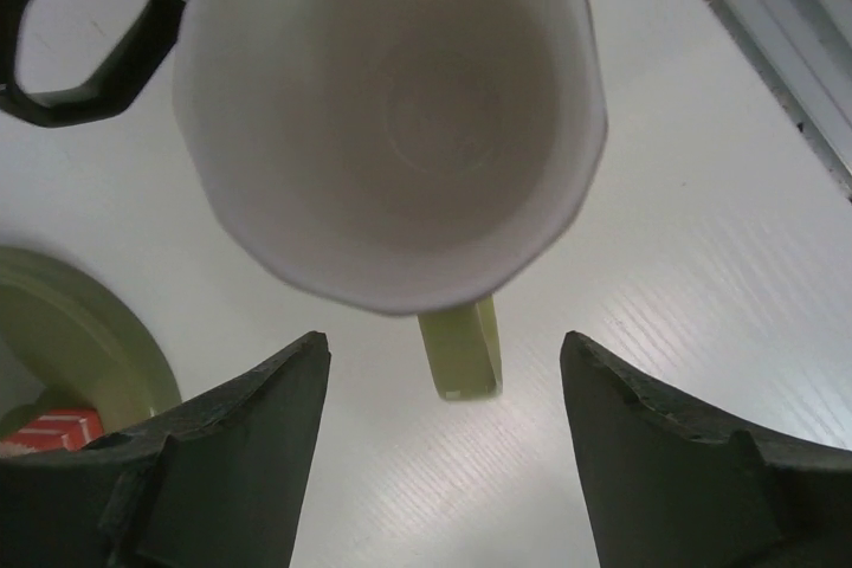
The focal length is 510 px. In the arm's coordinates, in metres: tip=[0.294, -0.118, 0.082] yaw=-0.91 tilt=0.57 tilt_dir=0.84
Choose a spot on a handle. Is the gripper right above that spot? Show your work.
Handle: pixel (148, 50)
Going straight down, the gripper lands at: (445, 341)
Gap right in the picture ≈ -0.099 m
Gap up in the picture ≈ 0.082 m
Picture right, in the arm's axes = (cos(yaw), sin(yaw)) = (cos(-0.91), sin(-0.91)) = (0.614, -0.790)
Picture up, in the arm's axes = (-sin(yaw), cos(yaw)) = (0.790, 0.614)
Move = gap right · picture right + gap up · picture up = -0.099 · (0.614, -0.790) + 0.082 · (0.790, 0.614) = (0.004, 0.129) m
New position = tip + move = (0.294, -0.118) + (0.004, 0.129) = (0.298, 0.011) m
Length of the move = √(0.004² + 0.129²) = 0.129 m
Lined up (within 0.02 m)? 0.129 ≥ 0.02, so no
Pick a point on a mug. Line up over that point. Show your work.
Mug: pixel (392, 121)
Going straight down, the gripper lands at: (445, 341)
Gap right in the picture ≈ -0.028 m
Gap up in the picture ≈ 0.060 m
Picture right, in the arm's axes = (cos(yaw), sin(yaw)) = (cos(-0.91), sin(-0.91)) = (0.614, -0.790)
Picture up, in the arm's axes = (-sin(yaw), cos(yaw)) = (0.790, 0.614)
Move = gap right · picture right + gap up · picture up = -0.028 · (0.614, -0.790) + 0.060 · (0.790, 0.614) = (0.030, 0.059) m
New position = tip + move = (0.294, -0.118) + (0.030, 0.059) = (0.324, -0.059) m
Length of the move = √(0.030² + 0.059²) = 0.066 m
Lined up already (within 0.02 m)? 0.066 ≥ 0.02, so no
